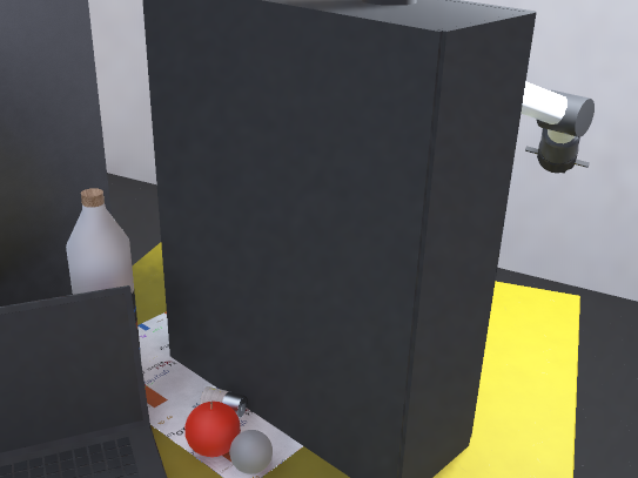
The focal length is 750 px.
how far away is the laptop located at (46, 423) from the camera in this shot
39.2 inches.

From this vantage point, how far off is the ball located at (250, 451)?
37.5 inches.

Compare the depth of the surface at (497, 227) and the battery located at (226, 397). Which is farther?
The battery located at (226, 397).

